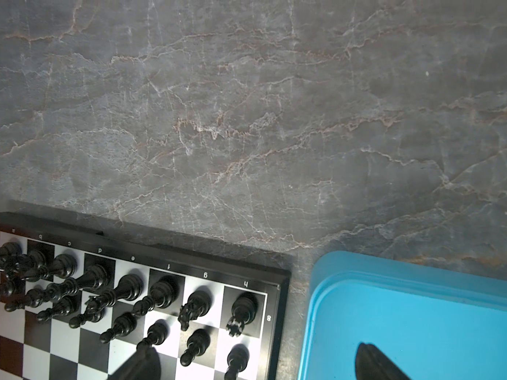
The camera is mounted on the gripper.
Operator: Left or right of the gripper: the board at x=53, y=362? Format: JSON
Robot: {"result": "left"}
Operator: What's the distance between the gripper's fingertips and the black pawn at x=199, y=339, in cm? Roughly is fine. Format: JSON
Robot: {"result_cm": 10}
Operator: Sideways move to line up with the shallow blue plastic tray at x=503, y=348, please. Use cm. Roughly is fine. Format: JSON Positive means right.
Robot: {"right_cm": 16}
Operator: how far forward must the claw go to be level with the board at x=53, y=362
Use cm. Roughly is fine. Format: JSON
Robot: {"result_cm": 8}
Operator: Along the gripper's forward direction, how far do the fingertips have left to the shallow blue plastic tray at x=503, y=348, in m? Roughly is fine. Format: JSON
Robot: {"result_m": 0.04}
